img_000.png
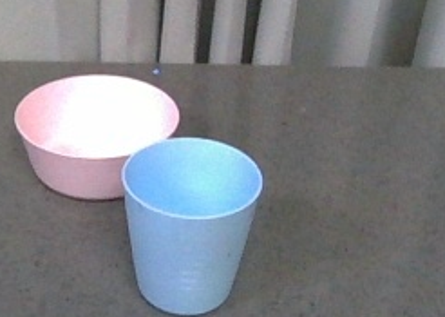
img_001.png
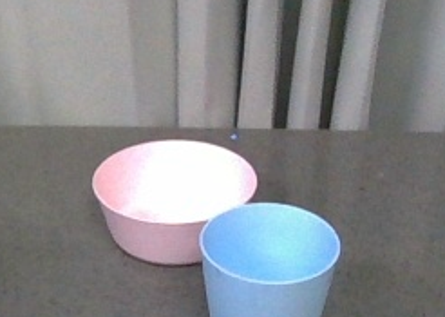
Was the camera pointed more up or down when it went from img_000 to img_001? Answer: Up
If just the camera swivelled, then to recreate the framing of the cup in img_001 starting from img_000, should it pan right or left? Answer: Left
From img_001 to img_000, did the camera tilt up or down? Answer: Down
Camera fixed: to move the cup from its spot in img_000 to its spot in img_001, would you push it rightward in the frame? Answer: Yes
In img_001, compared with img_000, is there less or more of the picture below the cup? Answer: Less
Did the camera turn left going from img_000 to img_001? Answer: Yes
